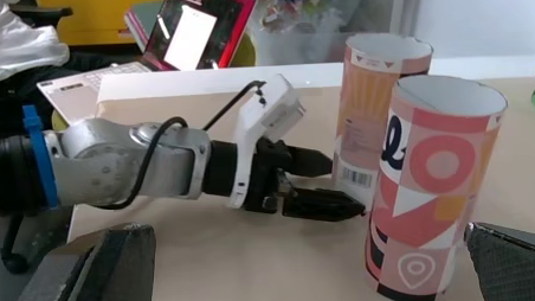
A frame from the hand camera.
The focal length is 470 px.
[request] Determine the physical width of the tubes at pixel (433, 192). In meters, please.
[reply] 0.06 m
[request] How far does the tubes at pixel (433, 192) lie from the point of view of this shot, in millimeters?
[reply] 291 mm
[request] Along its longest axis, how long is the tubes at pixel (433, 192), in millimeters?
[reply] 160 mm
